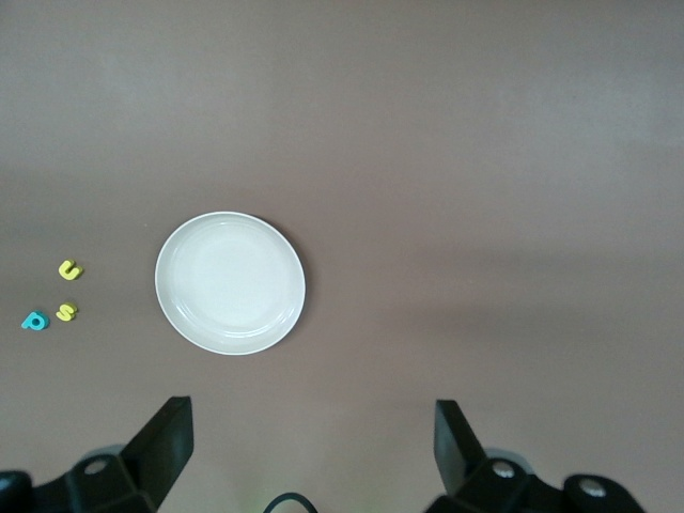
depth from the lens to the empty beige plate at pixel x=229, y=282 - 22.3 in
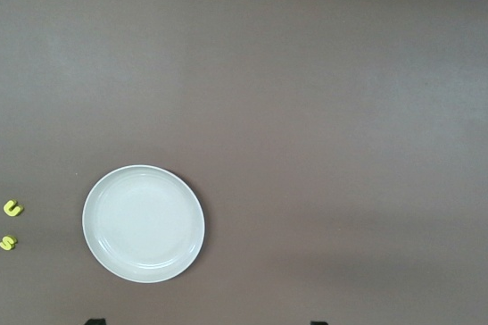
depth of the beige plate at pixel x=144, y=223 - 22.8 in
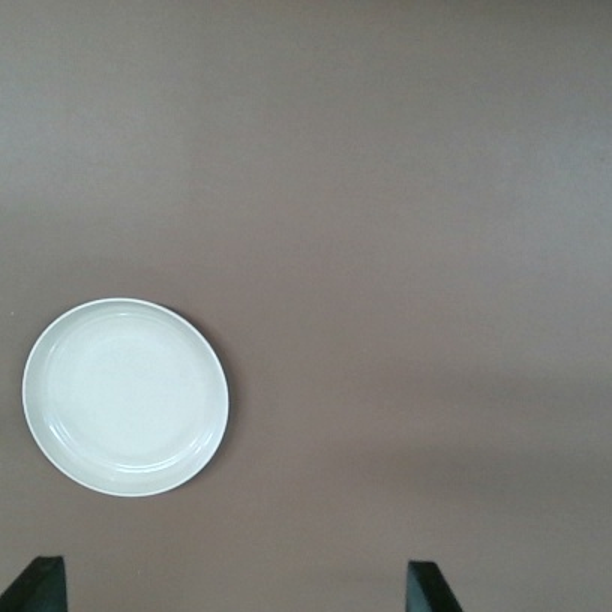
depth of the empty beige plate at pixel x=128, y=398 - 22.7 in
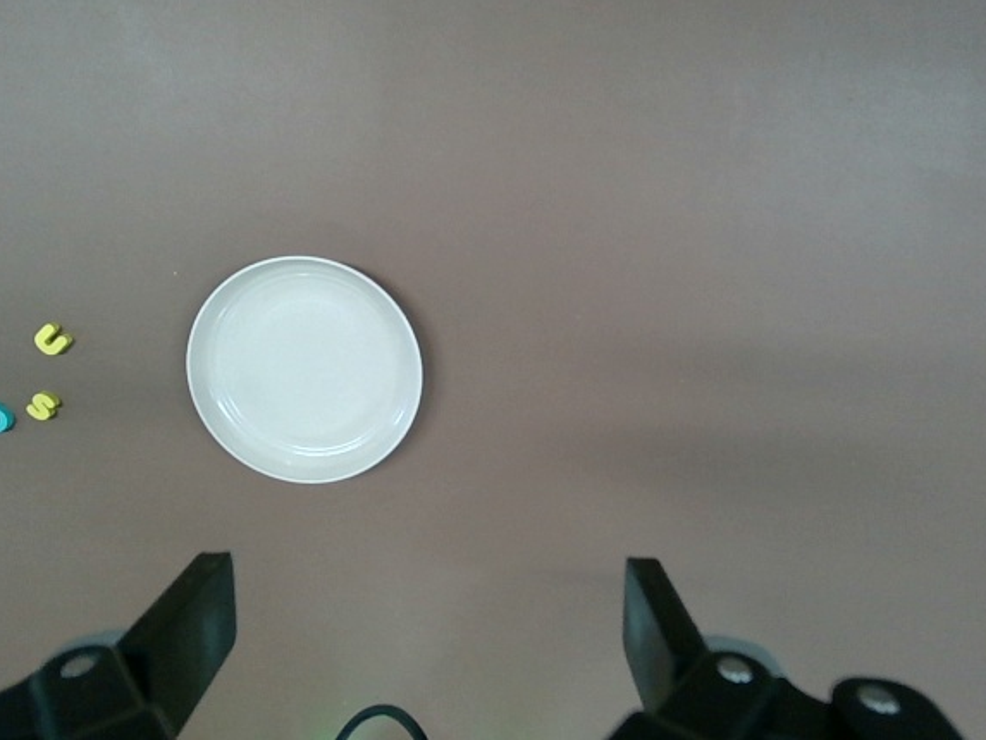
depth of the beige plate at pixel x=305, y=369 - 22.8 in
